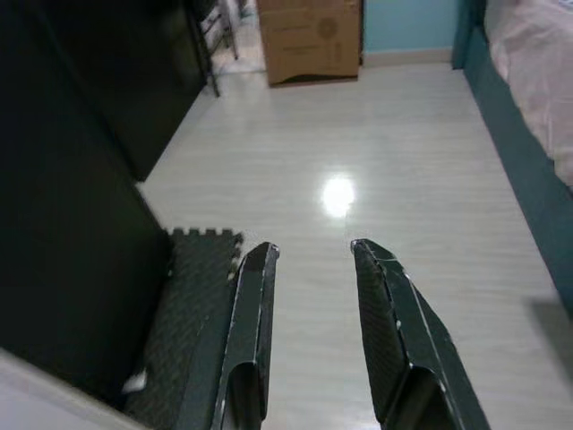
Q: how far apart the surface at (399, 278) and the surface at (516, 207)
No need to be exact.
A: 115 cm
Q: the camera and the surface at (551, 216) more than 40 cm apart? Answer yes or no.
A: yes
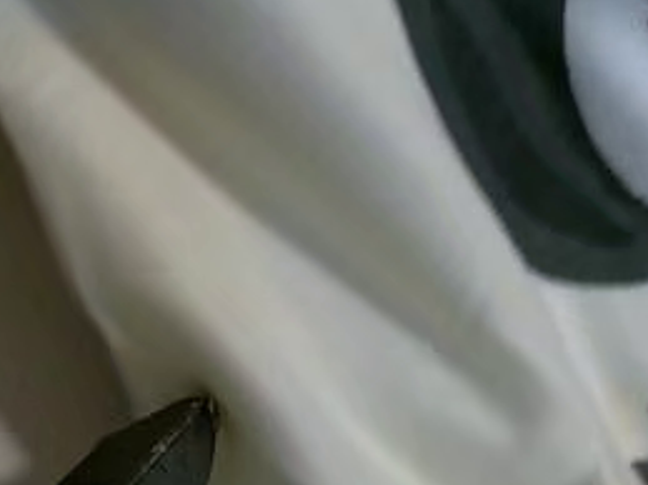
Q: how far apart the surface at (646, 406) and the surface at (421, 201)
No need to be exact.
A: 6 cm
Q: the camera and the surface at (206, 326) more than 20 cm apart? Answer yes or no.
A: no
